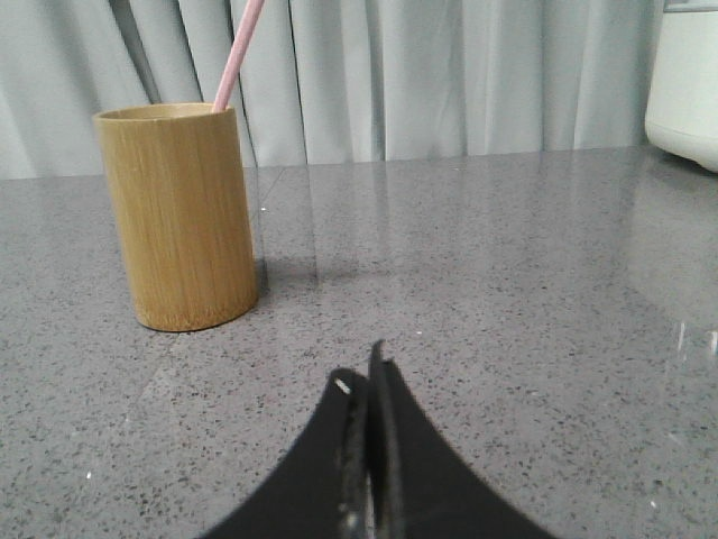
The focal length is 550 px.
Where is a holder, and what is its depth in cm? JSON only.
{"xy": [180, 216], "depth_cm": 31.9}
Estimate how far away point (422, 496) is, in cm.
6.9
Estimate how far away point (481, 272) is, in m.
0.402
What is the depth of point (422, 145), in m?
0.746
